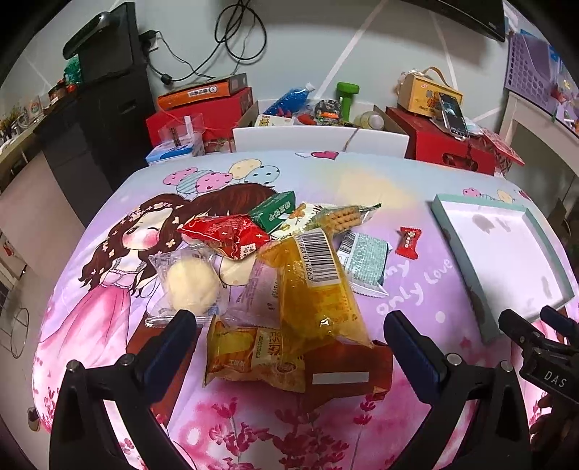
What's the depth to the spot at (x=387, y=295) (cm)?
about 20.3 cm

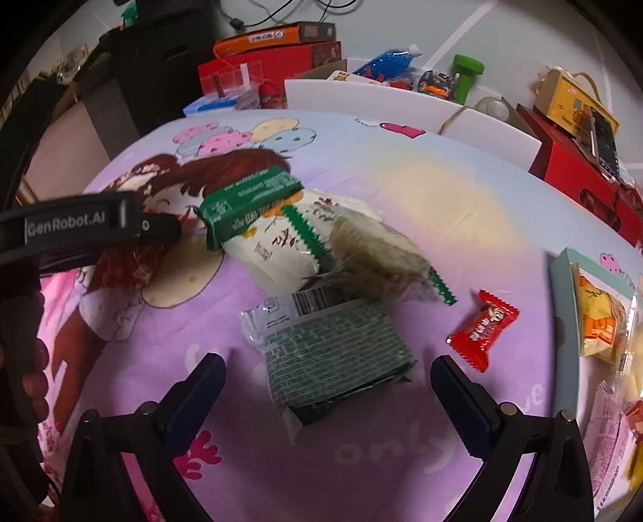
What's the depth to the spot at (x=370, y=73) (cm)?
about 36.7 cm

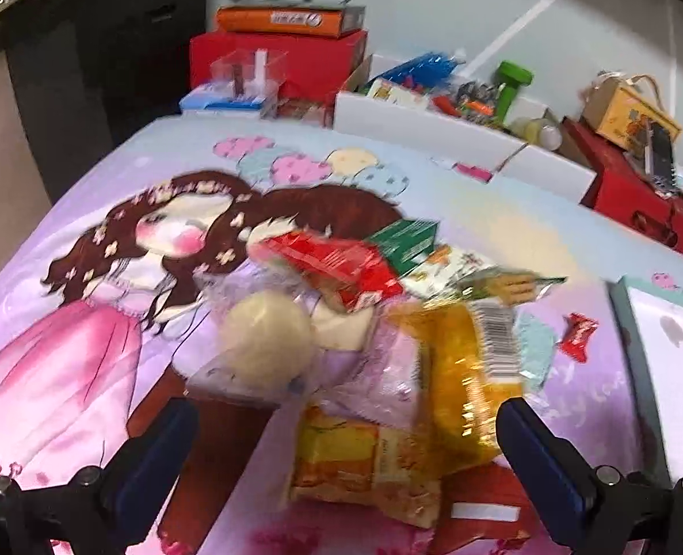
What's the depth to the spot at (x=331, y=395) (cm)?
about 19.0 cm

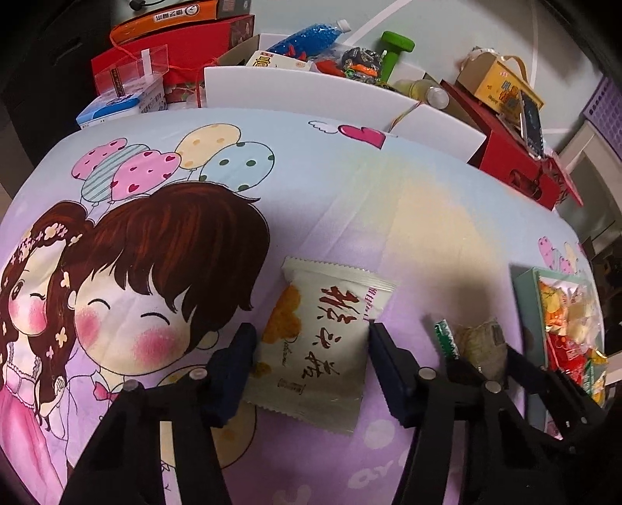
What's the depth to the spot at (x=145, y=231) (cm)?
about 13.1 cm

